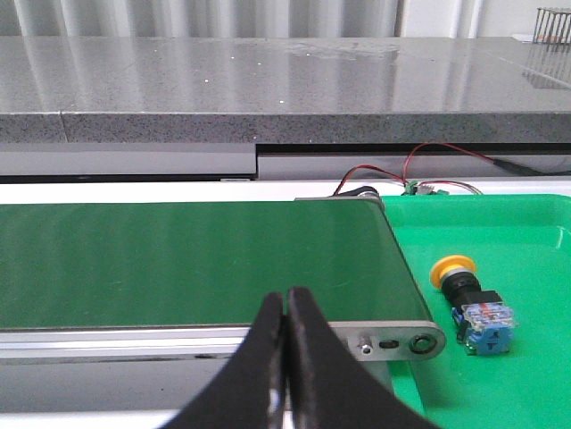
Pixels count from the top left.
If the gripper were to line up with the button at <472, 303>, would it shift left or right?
right
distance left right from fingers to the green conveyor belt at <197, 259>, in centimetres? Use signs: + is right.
-6.5
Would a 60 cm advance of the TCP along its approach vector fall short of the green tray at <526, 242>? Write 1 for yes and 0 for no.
0
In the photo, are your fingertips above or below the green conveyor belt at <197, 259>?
below
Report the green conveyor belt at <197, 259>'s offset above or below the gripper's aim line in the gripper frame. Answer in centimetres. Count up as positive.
-7.7
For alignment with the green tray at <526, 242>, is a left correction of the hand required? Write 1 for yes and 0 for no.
0
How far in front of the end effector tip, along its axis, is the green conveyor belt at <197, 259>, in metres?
0.183
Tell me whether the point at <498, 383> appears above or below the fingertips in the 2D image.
below
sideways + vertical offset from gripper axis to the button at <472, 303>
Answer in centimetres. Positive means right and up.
[13.7, -11.3]
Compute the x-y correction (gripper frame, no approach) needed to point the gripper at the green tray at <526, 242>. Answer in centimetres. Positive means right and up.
[24.4, -12.4]
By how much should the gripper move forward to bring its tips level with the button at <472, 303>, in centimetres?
18.5
